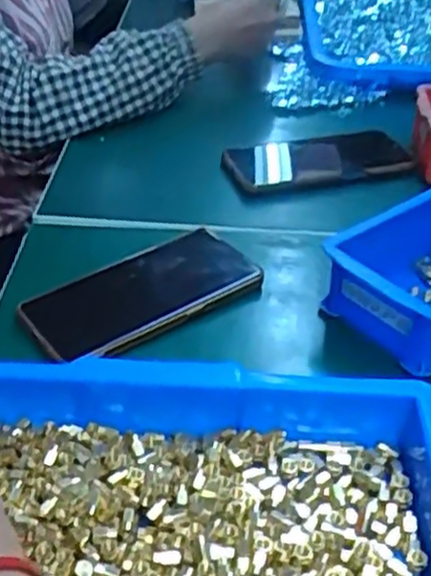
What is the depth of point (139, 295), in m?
0.508
